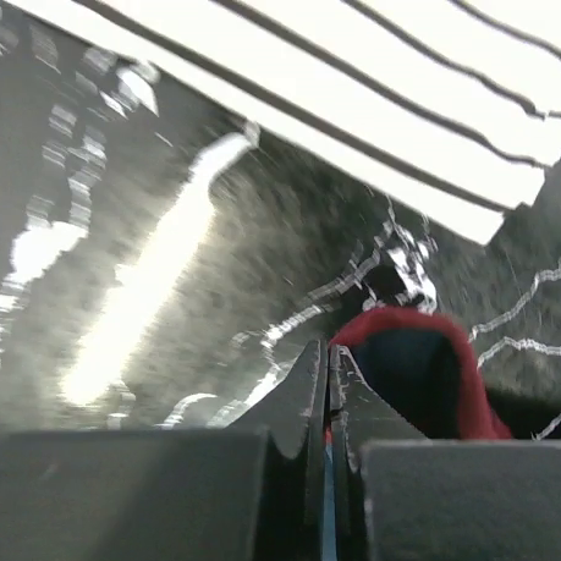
Q1. If you had to point to where the striped cloth near (441, 103) is, would you point left or right of centre?
A. right
B. left
A1. A

Q2. Is the strip of image to the left of the striped cloth near (441, 103) wider than the strip to its right?
A. yes
B. no
A2. A

